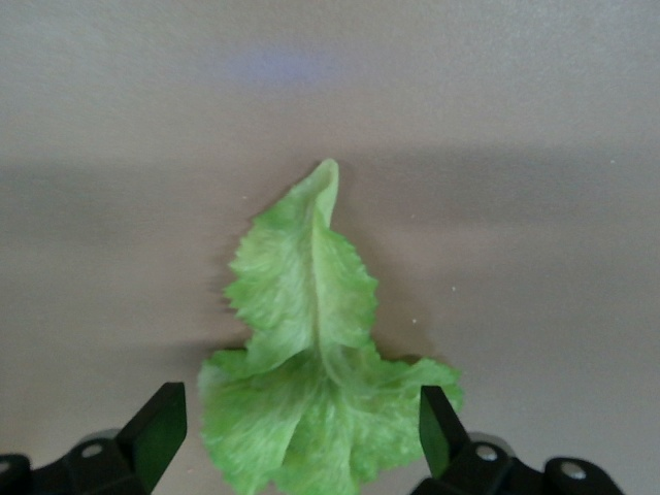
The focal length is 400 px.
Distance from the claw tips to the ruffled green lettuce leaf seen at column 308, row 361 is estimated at 2cm.
